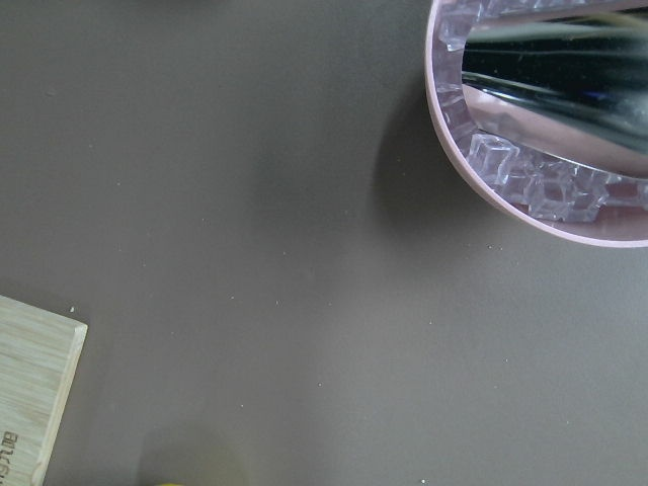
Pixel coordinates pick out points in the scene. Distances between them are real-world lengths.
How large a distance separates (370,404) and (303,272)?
0.352ft

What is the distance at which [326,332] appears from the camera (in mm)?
342

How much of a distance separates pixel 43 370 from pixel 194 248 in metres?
0.136

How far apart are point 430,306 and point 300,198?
0.123 m

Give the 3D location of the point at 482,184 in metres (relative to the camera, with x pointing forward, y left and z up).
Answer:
(0.246, -0.082, 0.030)

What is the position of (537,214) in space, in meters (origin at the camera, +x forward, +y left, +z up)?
(0.282, -0.128, 0.016)

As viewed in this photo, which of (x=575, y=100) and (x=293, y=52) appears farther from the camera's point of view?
(x=293, y=52)

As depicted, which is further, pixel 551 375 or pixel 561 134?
pixel 551 375

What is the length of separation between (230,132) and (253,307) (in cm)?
13.0

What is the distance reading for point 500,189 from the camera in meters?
0.280

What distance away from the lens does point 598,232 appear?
0.877 feet

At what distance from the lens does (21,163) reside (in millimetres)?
349

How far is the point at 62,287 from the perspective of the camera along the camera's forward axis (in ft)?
1.139

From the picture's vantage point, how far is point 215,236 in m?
0.345

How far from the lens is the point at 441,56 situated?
27.2 cm

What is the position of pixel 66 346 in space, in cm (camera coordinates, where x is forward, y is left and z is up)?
(33.2, 18.4, -7.5)

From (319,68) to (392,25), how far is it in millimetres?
62

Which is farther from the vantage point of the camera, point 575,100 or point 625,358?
point 625,358

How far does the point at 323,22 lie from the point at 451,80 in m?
0.124

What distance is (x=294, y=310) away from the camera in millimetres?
343

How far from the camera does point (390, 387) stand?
0.341 m
